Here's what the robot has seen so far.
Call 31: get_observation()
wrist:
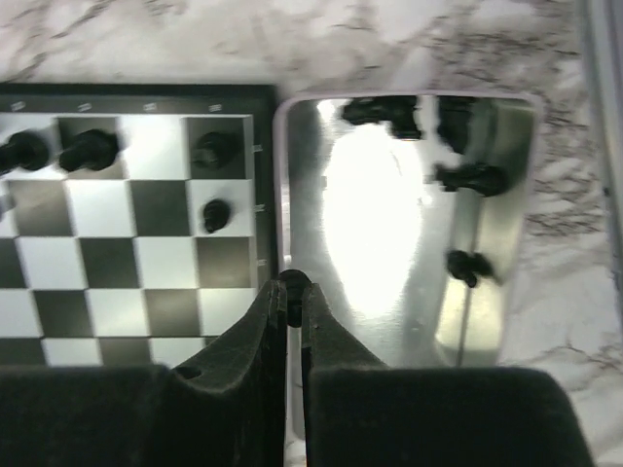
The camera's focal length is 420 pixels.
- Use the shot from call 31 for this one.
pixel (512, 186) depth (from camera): 219 millimeters
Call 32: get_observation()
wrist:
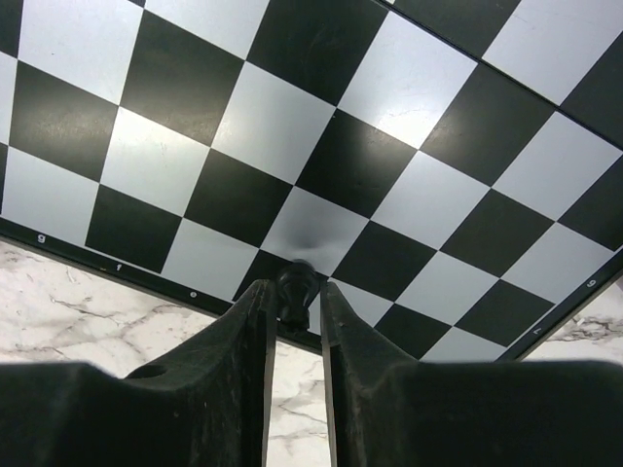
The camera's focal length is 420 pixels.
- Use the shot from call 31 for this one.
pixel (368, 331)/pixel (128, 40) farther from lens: pixel (368, 331)
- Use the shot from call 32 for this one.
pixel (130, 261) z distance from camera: 173 millimeters
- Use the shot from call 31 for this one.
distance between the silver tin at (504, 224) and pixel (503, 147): 44 millimeters
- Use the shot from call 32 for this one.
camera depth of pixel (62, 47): 127 millimeters
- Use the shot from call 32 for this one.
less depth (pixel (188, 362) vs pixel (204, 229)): pixel (188, 362)
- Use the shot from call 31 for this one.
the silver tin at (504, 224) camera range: 237 millimeters
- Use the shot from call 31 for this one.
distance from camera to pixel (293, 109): 223 millimeters
